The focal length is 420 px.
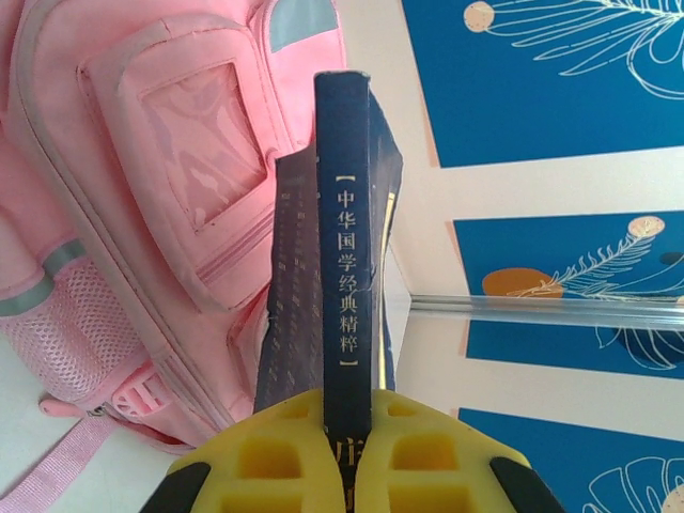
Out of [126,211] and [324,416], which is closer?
[324,416]

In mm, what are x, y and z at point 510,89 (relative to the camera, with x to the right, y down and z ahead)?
(225, -224, 560)

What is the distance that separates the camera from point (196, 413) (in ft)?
0.92

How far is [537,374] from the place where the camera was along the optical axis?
83.4 cm

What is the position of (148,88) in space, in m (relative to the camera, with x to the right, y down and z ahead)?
(-0.091, -0.078, 0.195)

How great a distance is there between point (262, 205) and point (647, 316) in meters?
0.86

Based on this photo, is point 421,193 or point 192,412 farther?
point 421,193

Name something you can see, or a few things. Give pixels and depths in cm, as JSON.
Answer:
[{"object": "book", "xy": [344, 224], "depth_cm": 6.8}]

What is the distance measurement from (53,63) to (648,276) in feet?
2.95

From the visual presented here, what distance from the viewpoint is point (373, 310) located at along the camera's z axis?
0.242 feet

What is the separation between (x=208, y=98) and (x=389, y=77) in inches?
16.56

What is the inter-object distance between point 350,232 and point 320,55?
298 mm

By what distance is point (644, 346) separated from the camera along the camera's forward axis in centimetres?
79.7

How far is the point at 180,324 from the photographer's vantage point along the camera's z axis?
24.1cm

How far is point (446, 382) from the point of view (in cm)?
88.3

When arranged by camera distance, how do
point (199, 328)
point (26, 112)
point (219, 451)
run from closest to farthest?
point (219, 451) < point (26, 112) < point (199, 328)

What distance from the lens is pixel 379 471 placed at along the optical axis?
61 mm

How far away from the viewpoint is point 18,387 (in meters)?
0.25
